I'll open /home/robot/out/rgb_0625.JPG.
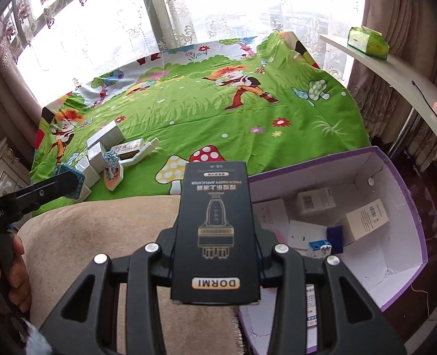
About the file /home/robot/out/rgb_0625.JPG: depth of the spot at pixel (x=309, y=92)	33.2 cm
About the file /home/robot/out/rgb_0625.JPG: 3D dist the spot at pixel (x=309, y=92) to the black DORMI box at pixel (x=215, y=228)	39.1 cm
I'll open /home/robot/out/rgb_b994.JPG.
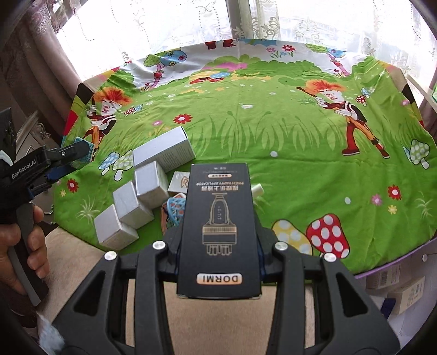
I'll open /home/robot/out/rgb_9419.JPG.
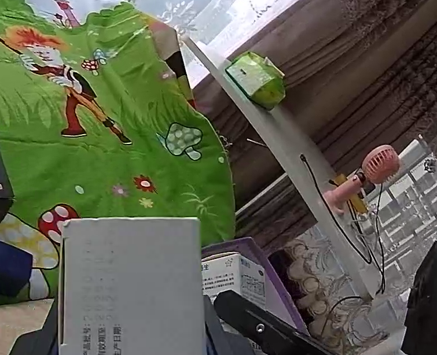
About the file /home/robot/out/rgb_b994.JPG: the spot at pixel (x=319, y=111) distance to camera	27.0 cm
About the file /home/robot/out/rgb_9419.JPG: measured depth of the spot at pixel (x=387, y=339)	148.6 cm
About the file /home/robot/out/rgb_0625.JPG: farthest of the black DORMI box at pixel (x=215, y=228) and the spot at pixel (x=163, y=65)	the spot at pixel (x=163, y=65)
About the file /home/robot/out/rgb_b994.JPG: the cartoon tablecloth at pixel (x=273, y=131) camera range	25.2 cm
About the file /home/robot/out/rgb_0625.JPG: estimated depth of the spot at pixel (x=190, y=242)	7.7 cm
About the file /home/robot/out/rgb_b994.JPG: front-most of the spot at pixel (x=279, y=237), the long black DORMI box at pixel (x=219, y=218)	the long black DORMI box at pixel (x=219, y=218)
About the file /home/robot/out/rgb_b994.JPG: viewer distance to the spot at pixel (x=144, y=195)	18.2 cm
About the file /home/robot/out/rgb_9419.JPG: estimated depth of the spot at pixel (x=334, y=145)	157.0 cm
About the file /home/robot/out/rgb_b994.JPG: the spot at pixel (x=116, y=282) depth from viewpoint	4.8 cm
